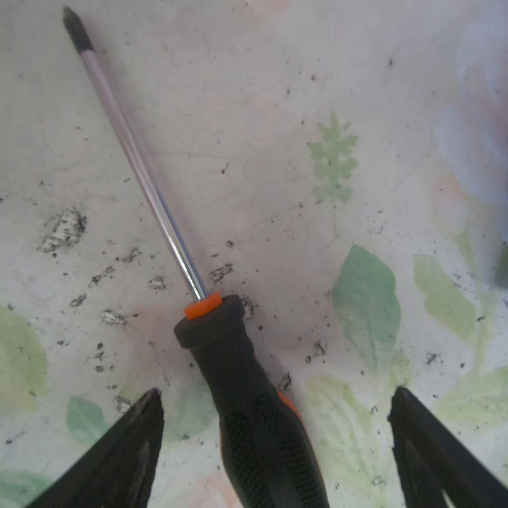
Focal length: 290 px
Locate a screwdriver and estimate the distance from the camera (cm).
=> (252,396), 9.7 cm
